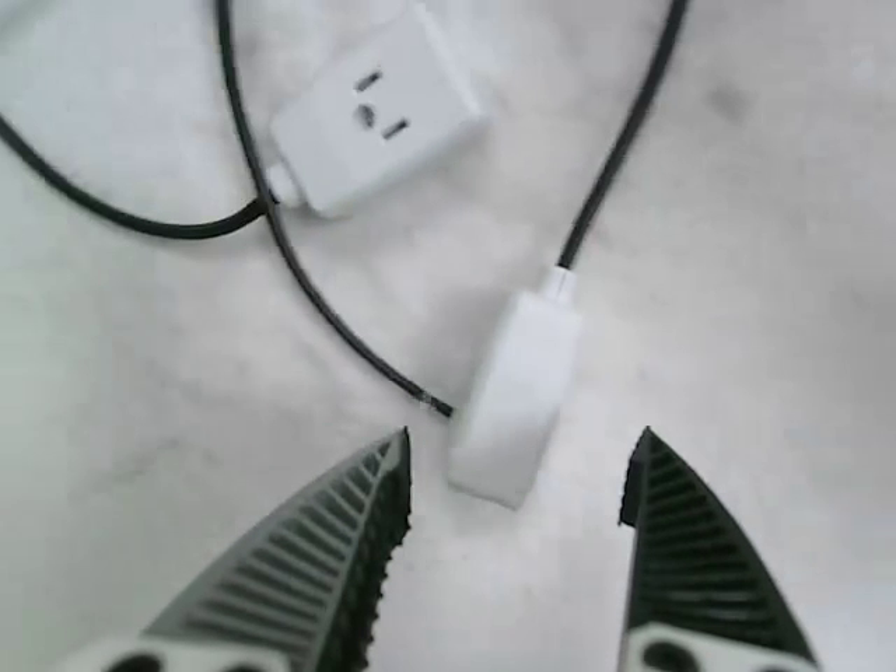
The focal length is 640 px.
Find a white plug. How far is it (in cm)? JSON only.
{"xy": [394, 104], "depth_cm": 12.6}
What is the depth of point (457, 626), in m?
0.17
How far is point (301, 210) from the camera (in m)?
0.15
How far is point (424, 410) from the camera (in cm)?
16.1
